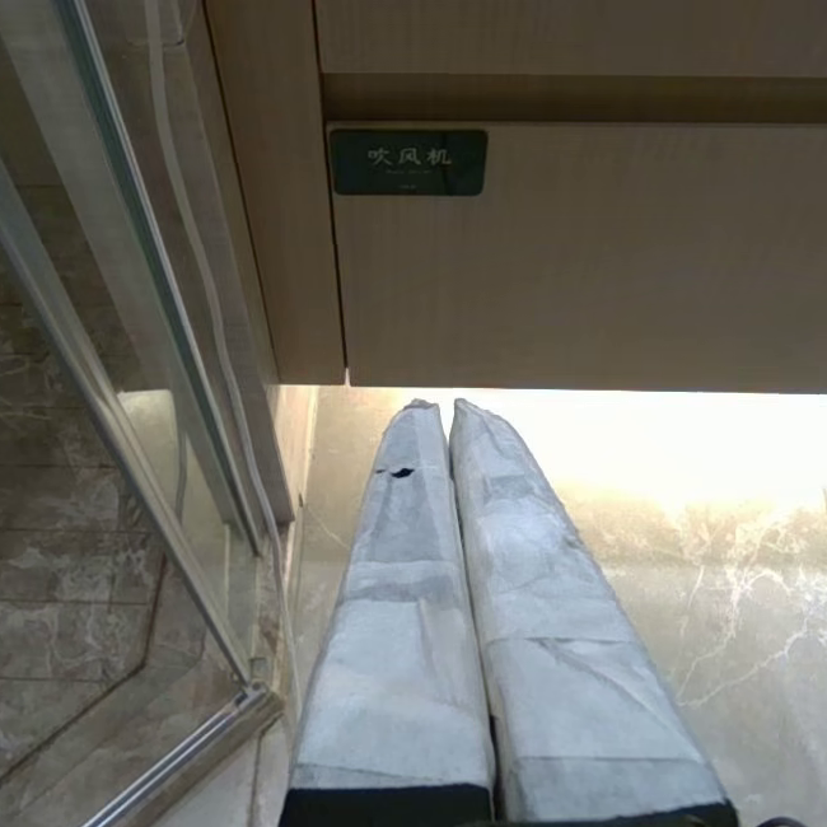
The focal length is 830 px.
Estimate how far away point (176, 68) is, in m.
0.415
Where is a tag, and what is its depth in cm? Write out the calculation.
Location: (409, 162)
Edges: (328, 161), (485, 163)
Size in the image = sqrt((485 - 328)^2 + (163 - 161)^2) = 157 px
Physical size: about 9.6 cm
Distance = focal length * physical size / size in the image = 830 * 9.6 / 157 = 50.8 cm
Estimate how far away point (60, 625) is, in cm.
75.9
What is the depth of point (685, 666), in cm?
79.4
